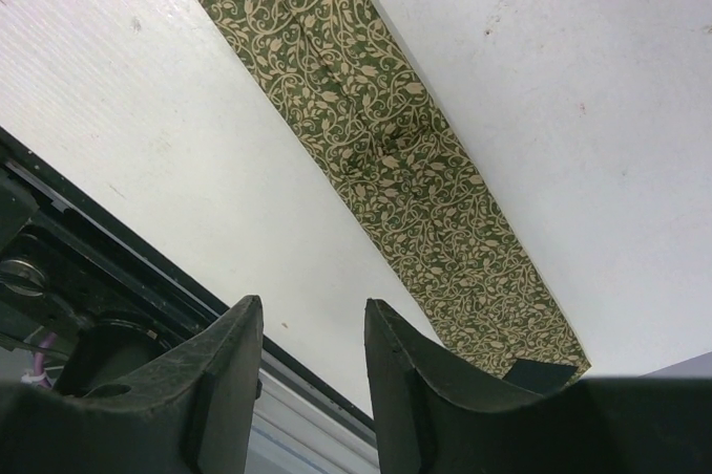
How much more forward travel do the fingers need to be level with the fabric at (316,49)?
111 millimeters
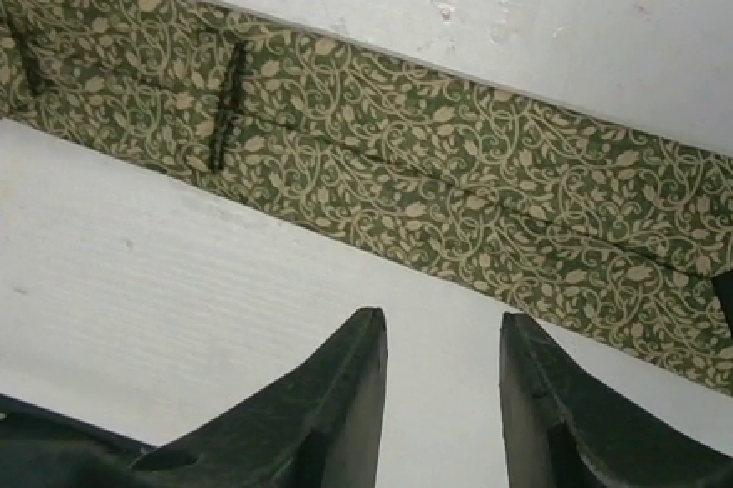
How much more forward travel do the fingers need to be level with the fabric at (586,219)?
79 millimeters
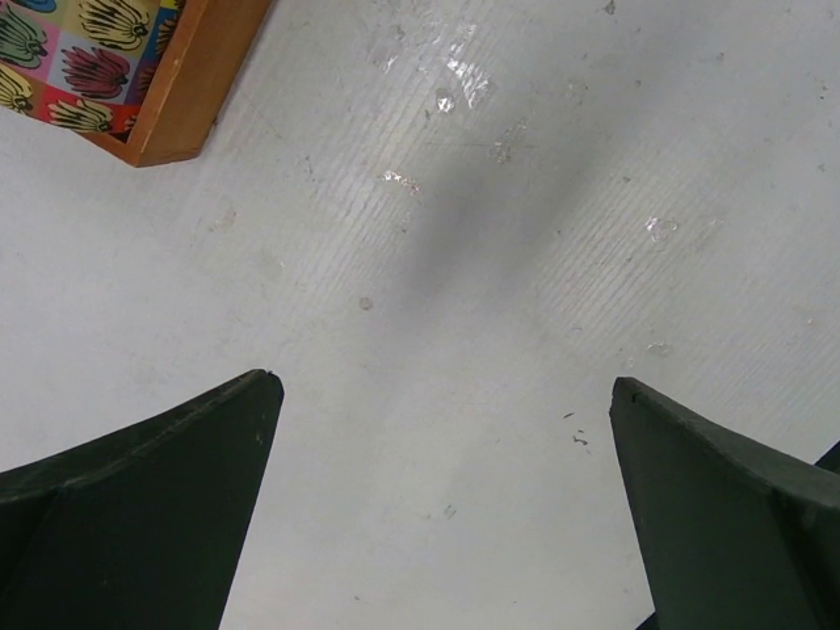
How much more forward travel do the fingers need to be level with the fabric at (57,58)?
91 millimeters
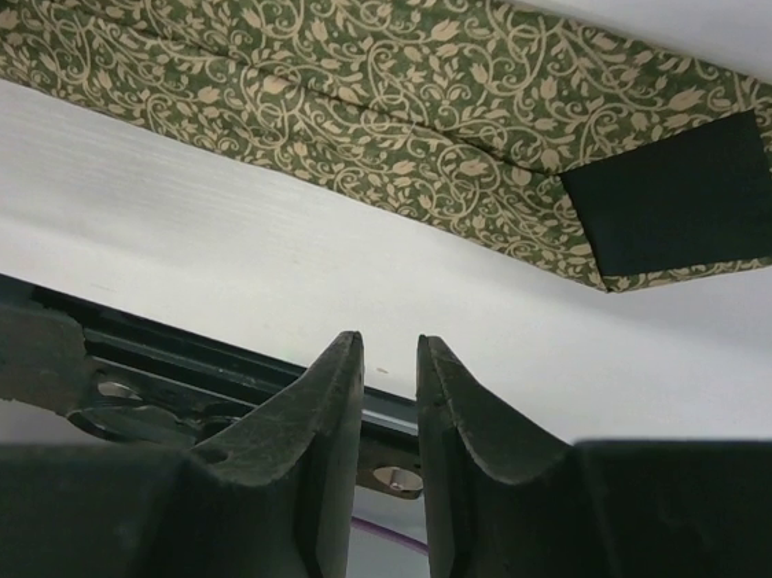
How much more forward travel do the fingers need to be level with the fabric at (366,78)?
58 millimeters
